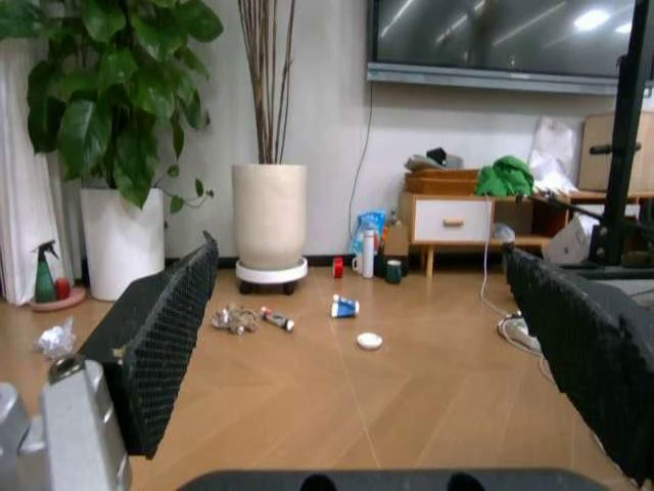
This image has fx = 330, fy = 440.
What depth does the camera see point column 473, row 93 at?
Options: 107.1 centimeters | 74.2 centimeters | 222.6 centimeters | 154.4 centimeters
222.6 centimeters
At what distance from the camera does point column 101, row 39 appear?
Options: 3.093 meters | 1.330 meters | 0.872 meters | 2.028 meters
1.330 meters
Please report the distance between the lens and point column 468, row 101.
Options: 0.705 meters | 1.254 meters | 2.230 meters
2.230 meters
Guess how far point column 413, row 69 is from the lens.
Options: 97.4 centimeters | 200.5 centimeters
200.5 centimeters
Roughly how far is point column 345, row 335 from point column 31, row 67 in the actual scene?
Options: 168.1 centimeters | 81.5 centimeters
168.1 centimeters
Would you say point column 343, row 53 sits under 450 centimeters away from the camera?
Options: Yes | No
Yes
